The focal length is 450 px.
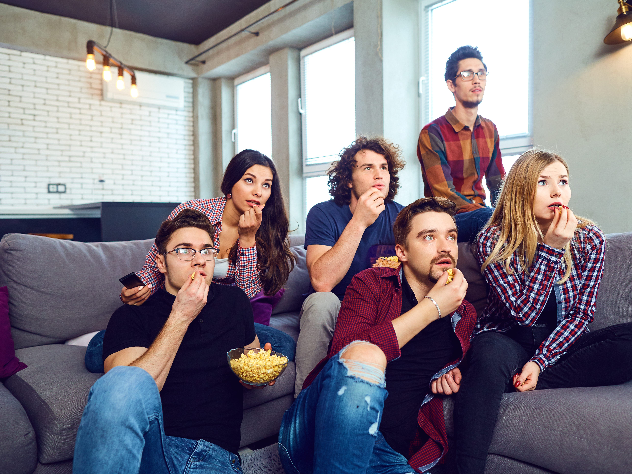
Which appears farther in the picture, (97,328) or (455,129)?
(455,129)

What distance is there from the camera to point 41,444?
1.37m

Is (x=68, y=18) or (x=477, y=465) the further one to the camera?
(x=68, y=18)

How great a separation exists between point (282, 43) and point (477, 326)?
14.5 ft

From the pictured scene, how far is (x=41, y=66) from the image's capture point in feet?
18.4

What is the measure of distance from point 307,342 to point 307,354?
0.05 meters

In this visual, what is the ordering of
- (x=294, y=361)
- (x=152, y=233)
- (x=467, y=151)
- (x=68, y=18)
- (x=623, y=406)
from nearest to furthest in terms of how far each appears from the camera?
(x=623, y=406) → (x=294, y=361) → (x=467, y=151) → (x=152, y=233) → (x=68, y=18)

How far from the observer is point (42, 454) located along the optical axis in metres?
1.36

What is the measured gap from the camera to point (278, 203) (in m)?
2.25

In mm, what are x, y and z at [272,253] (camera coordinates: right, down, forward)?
(-203, 79, 2153)

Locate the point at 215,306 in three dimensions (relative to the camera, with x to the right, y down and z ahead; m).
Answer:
(-0.33, 0.23, 1.50)

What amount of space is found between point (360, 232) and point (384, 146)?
0.54 metres

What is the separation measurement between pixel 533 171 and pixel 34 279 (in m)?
2.05

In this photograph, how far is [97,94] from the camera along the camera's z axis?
5980 mm

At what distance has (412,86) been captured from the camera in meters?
4.00

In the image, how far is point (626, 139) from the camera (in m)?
2.52

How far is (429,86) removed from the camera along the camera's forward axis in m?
3.95

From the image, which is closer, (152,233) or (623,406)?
(623,406)

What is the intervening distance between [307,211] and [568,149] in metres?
3.25

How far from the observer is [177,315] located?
1.33 m

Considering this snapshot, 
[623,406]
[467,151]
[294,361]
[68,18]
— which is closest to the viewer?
[623,406]

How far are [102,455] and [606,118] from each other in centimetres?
293

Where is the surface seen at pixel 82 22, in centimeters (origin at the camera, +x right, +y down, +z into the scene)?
(-289, -266, 570)
